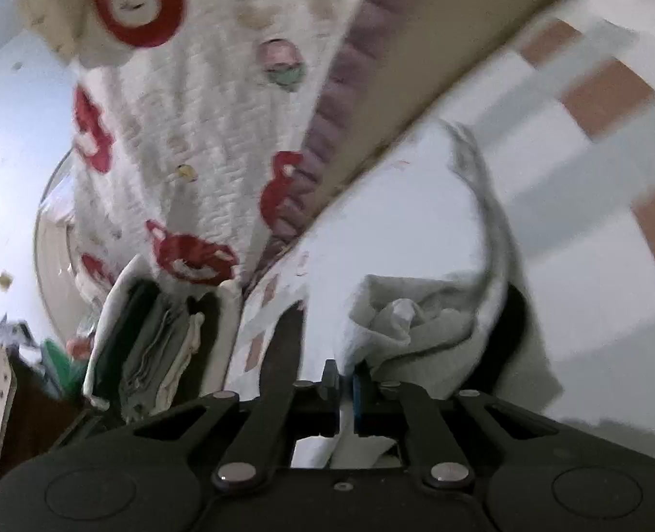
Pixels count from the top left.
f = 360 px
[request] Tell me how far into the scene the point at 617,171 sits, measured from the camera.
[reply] It's about 7.2 inches away.
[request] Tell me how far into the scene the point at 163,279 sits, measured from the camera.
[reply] It's about 31.0 inches away.
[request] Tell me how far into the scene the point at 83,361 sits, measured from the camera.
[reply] It's about 42.6 inches away.
